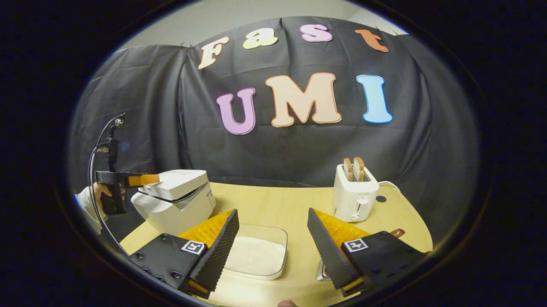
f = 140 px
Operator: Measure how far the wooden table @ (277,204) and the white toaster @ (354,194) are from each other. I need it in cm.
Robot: roughly 32.8 centimeters
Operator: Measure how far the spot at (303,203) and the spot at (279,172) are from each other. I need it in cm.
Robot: roughly 30.8 centimeters
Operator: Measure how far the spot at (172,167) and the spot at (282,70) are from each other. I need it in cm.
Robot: roughly 106.8 centimeters
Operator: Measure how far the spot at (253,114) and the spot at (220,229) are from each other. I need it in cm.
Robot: roughly 72.9 centimeters
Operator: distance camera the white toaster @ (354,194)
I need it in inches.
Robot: Maybe 13.6 inches.
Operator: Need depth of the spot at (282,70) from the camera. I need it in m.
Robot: 0.607 meters, roughly.
